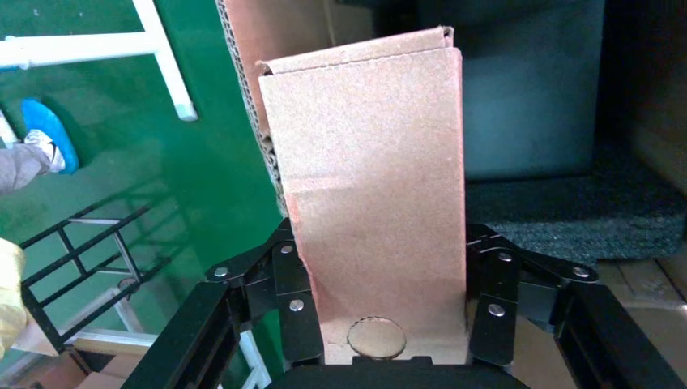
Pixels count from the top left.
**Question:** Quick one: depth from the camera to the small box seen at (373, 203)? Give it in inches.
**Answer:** roughly 4.3 inches

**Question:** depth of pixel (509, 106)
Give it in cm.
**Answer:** roughly 36.8 centimetres

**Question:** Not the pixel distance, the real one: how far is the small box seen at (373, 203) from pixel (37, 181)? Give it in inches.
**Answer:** roughly 84.0 inches

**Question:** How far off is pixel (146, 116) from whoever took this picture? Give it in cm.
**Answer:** roughly 130.6 centimetres

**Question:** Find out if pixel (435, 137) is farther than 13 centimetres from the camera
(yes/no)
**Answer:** no

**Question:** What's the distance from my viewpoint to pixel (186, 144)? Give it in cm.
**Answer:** roughly 132.3 centimetres

